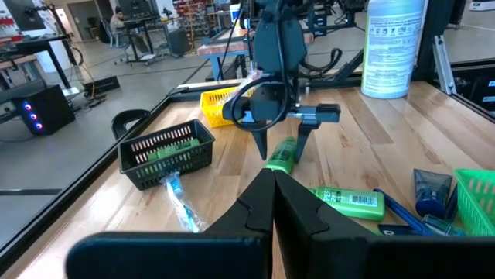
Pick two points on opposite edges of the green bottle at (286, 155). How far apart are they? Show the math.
Actual size ~ 3.6 cm
Endpoints: (274, 150), (294, 159)
Size in the image = sqrt((294 - 274)**2 + (159 - 150)**2) = 22 px
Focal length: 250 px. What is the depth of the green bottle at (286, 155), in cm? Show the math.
Distance from the camera = focal length * actual size / size in the image = 250 * 3.6 / 22 = 40.9 cm
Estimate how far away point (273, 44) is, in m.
0.31
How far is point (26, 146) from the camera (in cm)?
276.5
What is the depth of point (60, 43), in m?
3.80
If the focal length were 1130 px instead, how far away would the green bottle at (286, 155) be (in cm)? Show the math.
Distance from the camera = focal length * actual size / size in the image = 1130 * 3.6 / 22 = 184.9 cm
